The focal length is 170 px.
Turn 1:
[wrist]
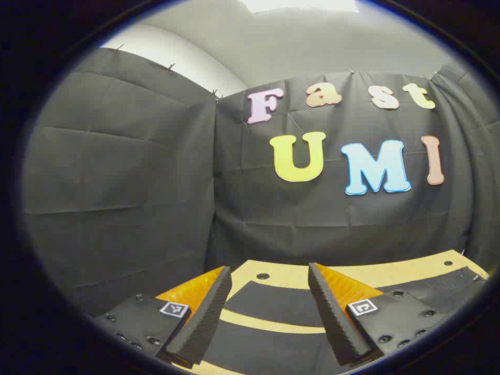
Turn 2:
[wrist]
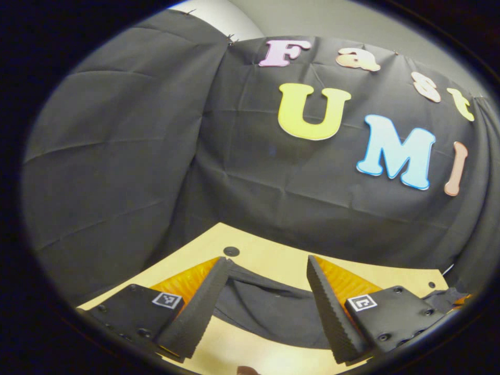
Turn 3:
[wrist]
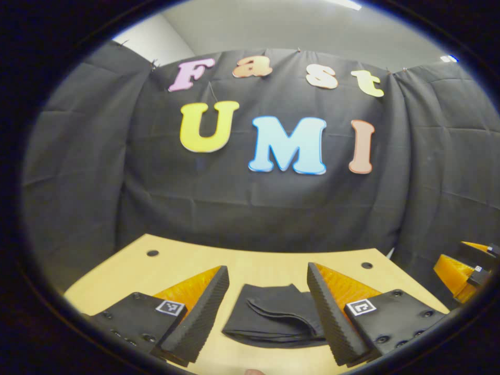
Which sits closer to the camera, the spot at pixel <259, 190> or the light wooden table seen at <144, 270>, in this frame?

The light wooden table seen at <144, 270>

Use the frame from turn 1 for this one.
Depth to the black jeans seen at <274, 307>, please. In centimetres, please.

42.0 centimeters

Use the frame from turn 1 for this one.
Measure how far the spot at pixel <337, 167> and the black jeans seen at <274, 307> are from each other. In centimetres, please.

85.2 centimeters

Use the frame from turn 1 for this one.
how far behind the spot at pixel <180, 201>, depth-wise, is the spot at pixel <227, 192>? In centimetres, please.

20.7 centimeters

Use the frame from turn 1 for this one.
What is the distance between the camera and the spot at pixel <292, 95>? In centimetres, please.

112.0 centimeters

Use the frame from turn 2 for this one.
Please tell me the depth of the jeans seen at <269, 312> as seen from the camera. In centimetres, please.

30.1 centimeters

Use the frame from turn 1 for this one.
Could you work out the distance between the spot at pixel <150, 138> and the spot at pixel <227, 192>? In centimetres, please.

74.5 centimeters

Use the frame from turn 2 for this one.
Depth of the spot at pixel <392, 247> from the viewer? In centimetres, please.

54.1 centimeters

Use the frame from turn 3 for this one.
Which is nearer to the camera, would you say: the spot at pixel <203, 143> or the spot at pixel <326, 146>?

The spot at pixel <326, 146>

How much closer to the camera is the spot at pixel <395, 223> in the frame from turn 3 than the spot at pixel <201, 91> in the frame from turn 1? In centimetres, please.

68.4 centimeters

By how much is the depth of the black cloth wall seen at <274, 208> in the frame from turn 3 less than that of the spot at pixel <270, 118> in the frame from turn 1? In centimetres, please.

38.9 centimeters

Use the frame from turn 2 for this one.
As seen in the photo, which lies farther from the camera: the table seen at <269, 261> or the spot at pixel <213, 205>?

The spot at pixel <213, 205>

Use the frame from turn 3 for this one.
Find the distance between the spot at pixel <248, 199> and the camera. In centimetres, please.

83.1 centimeters

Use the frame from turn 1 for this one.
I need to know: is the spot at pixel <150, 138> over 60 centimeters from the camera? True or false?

True

